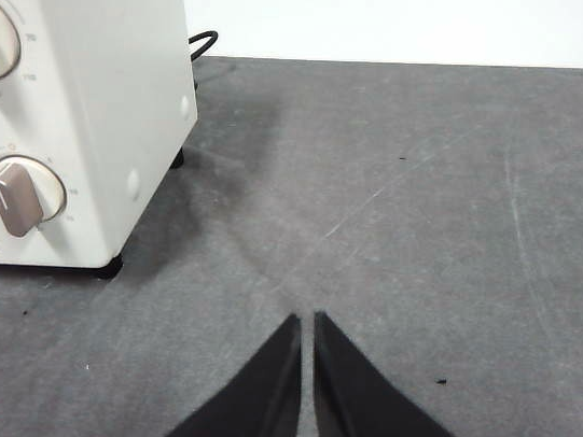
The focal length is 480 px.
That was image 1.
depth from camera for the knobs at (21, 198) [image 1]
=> About 23.4 centimetres from the camera.
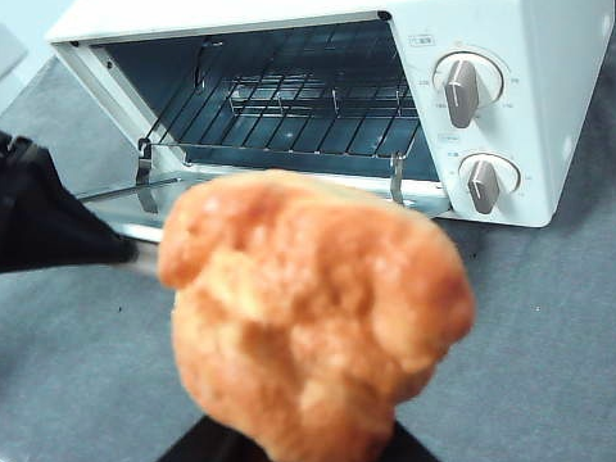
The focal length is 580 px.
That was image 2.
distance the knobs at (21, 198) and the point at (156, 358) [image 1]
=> It comes to 10.3 centimetres.
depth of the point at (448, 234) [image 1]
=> The point at (448, 234) sits about 34.4 centimetres away.
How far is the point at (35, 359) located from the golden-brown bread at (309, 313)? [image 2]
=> Looks like 54.0 centimetres.
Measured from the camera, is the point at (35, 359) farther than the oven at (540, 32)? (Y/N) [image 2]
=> Y
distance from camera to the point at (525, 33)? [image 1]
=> Close to 61.9 centimetres.
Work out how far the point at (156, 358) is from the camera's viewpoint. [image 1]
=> Maybe 25.6 centimetres.
